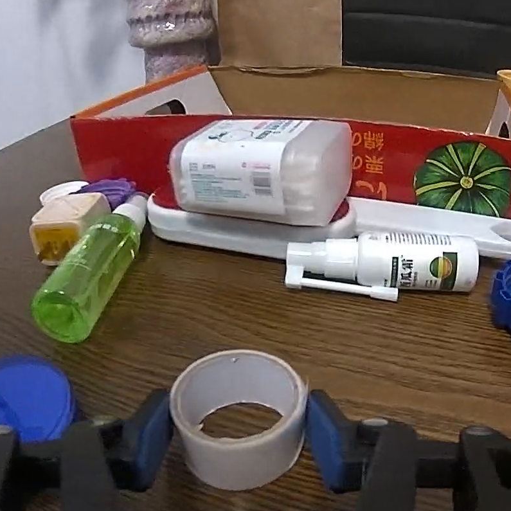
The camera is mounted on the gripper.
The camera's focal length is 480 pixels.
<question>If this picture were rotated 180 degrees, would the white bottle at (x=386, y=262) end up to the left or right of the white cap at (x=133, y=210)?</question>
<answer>left</answer>
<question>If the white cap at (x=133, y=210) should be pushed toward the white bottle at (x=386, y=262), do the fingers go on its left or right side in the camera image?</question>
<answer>left</answer>
